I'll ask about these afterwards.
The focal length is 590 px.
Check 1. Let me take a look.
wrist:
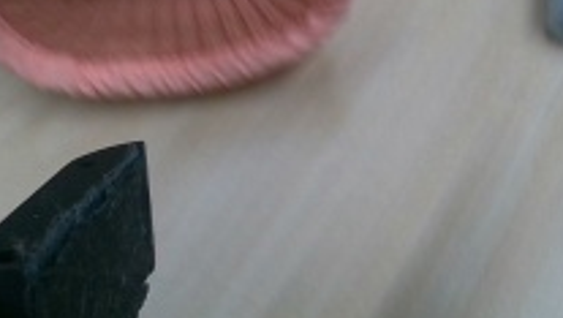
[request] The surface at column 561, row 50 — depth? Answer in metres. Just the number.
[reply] 0.172
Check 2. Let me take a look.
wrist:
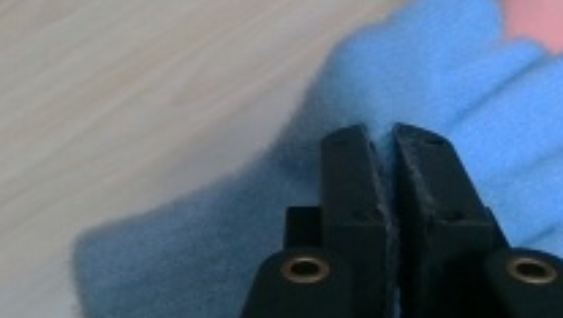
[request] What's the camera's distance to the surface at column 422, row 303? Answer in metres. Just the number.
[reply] 0.078
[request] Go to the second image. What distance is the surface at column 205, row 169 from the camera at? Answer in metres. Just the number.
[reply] 0.227
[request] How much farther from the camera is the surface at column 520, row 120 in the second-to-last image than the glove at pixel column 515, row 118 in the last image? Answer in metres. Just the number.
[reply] 0.030
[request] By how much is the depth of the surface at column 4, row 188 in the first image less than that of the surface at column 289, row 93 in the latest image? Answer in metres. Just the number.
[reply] 0.081
